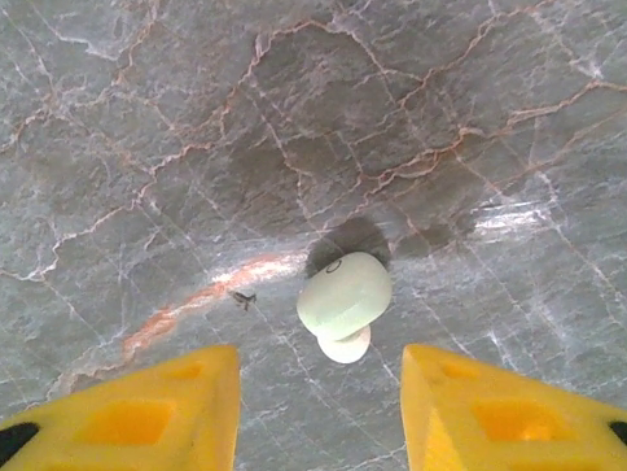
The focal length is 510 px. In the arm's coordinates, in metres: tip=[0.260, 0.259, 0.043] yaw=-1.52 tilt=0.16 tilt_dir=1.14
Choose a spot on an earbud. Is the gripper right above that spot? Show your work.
Earbud: at (345, 305)
Spot straight below the gripper: (330, 320)
Offset right in the image ≈ 0.003 m
Offset up in the image ≈ 0.003 m
Image right, in the arm's axes = (cos(yaw), sin(yaw)) = (cos(-1.52), sin(-1.52)) = (0.051, -0.999)
Image up, in the arm's axes = (-sin(yaw), cos(yaw)) = (0.999, 0.051)
Move = offset right · image right + offset up · image up = 0.003 · (0.051, -0.999) + 0.003 · (0.999, 0.051) = (0.003, -0.003) m
Goal = tip + move = (0.260, 0.259) + (0.003, -0.003) = (0.263, 0.256) m
Distance to move = √(0.003² + (-0.003)²) = 0.004 m
Lined up (within 0.02 m)? 0.004 < 0.02, so yes
